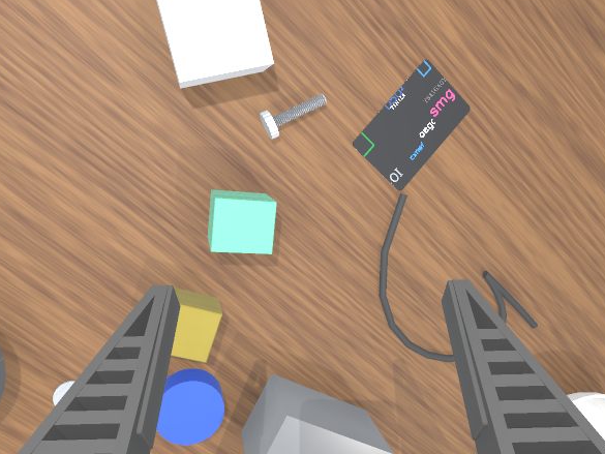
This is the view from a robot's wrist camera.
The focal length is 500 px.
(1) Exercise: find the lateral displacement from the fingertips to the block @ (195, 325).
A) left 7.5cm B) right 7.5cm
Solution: A) left 7.5cm
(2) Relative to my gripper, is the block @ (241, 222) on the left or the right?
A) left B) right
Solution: A) left
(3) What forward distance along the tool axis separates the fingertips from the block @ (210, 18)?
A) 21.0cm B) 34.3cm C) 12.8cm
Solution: A) 21.0cm
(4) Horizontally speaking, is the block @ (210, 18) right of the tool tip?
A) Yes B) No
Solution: B) No
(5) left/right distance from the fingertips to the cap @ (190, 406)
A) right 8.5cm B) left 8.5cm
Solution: B) left 8.5cm
